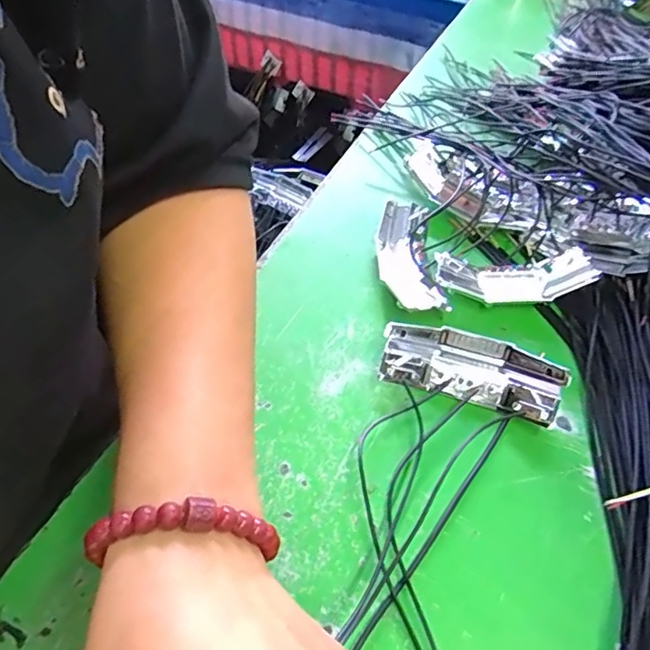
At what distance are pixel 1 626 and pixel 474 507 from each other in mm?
220

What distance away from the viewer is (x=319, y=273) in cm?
37.4

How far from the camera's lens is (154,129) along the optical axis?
224 mm

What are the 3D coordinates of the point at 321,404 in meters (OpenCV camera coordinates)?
(-0.002, 0.044, 0.312)

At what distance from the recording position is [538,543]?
0.882ft

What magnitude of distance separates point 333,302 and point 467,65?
0.34 metres

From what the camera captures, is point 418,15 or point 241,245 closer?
point 241,245

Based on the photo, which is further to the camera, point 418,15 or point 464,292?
point 418,15

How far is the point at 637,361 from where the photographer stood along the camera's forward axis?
318 mm

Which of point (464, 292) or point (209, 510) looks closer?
point (209, 510)

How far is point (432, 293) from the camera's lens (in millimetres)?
347

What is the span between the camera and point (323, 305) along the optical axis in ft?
1.17

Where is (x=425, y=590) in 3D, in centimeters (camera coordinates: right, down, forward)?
(4.5, 12.0, 25.3)

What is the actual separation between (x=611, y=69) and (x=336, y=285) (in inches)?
11.14

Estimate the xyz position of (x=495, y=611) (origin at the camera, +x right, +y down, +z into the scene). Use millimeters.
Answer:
(76, 128, 250)

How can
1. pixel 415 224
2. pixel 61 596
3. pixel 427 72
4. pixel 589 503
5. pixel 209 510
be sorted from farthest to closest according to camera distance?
pixel 427 72 > pixel 415 224 > pixel 589 503 > pixel 61 596 > pixel 209 510

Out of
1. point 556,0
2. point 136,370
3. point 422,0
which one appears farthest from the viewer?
point 422,0

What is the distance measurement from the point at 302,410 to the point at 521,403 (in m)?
0.12

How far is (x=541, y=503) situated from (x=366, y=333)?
13.5 centimetres

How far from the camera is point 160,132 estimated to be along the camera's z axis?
0.23 metres

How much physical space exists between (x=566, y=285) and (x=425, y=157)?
0.14m

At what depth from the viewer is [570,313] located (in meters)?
0.35

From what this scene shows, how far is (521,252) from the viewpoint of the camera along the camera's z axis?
0.39 metres
